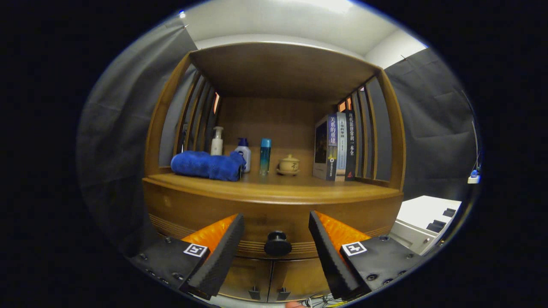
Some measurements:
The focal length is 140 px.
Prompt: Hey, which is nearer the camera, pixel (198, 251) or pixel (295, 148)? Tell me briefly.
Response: The nearer one is pixel (198, 251).

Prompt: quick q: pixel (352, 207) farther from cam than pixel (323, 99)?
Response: No.

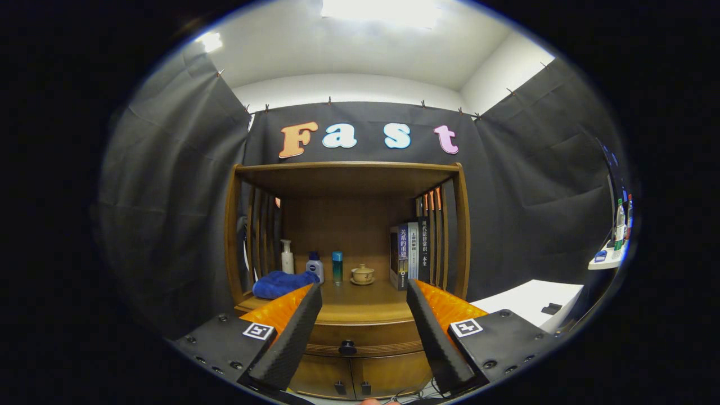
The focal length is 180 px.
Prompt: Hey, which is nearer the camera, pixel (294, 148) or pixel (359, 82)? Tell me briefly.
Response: The nearer one is pixel (294, 148).

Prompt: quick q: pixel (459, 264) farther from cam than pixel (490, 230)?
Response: No.

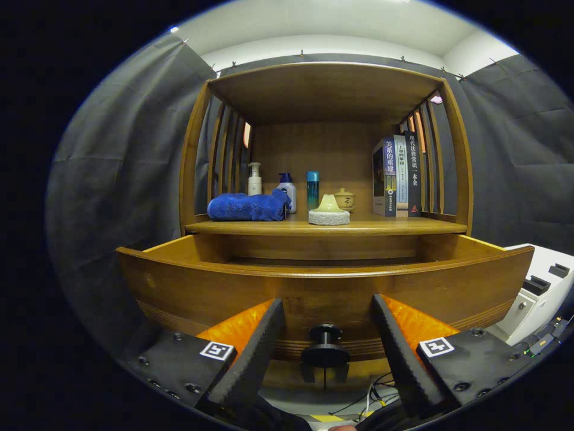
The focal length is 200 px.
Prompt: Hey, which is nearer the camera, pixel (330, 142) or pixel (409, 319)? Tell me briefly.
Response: The nearer one is pixel (409, 319).

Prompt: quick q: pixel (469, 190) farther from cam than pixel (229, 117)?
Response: No.

